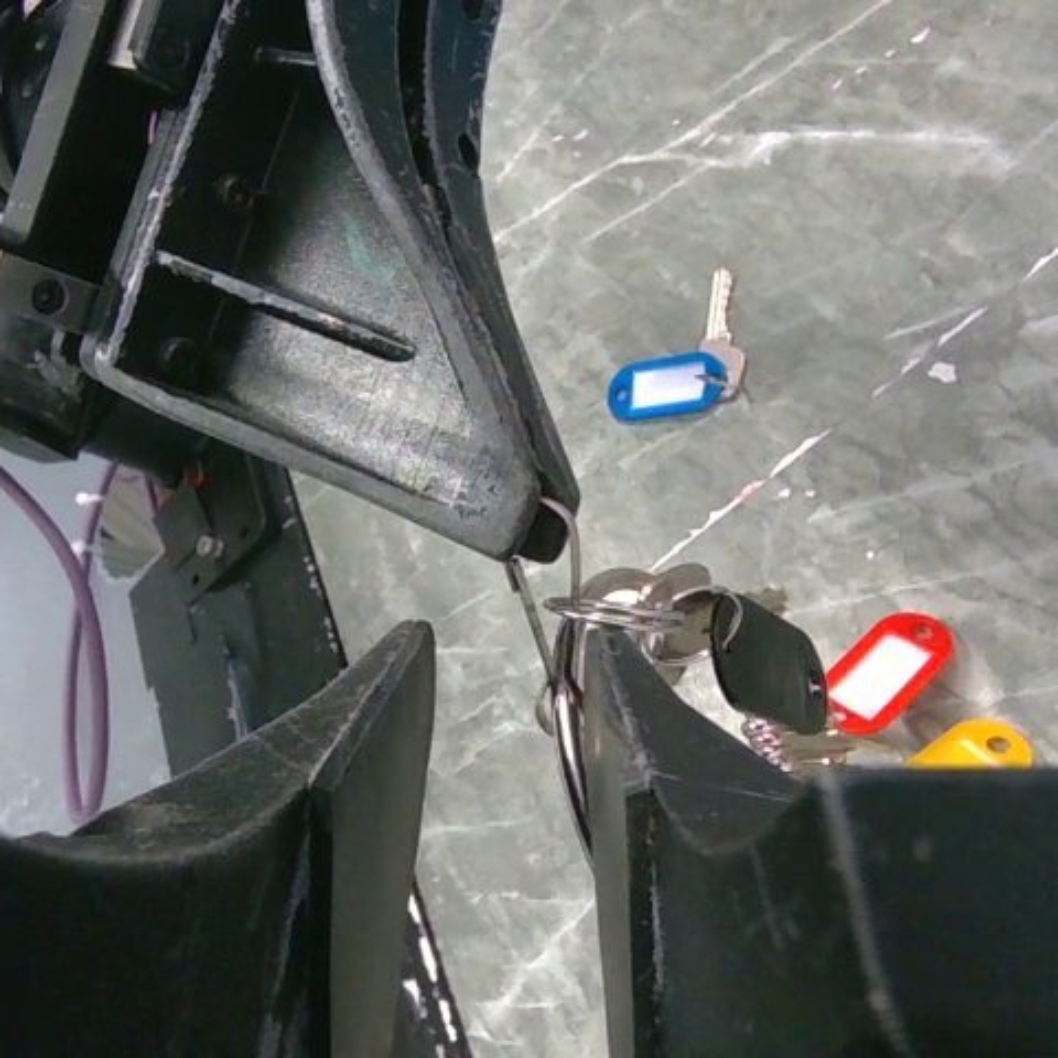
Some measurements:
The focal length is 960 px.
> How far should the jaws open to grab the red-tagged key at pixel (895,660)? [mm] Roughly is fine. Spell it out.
Twenty-one millimetres.
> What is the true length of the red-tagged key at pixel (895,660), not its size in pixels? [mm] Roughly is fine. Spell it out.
Forty-one millimetres.
